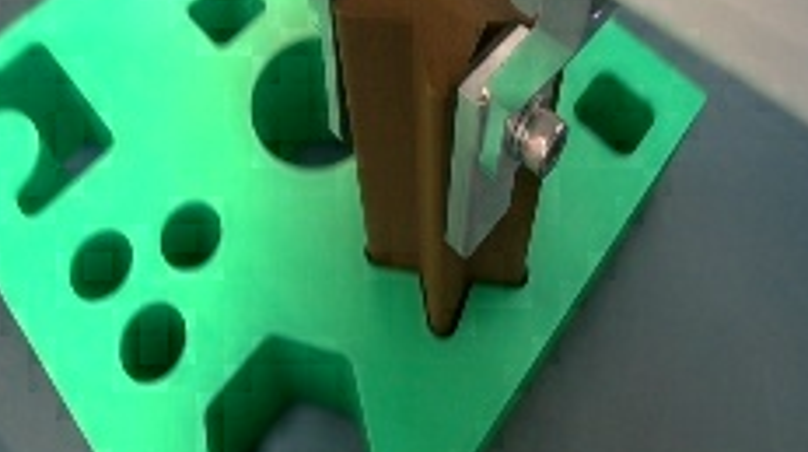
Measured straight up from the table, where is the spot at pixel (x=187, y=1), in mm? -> ~49 mm.
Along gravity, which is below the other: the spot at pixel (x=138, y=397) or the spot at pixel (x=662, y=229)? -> The spot at pixel (x=662, y=229).
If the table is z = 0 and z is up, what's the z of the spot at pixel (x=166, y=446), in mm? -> ~50 mm.
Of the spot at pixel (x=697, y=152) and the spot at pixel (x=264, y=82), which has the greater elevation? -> The spot at pixel (x=264, y=82).
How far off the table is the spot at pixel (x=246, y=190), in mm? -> ~49 mm.
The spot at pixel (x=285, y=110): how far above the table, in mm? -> ~24 mm.
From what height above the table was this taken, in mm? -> ~217 mm.
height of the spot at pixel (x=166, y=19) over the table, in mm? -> ~49 mm.
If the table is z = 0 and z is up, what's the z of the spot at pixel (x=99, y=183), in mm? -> ~49 mm.
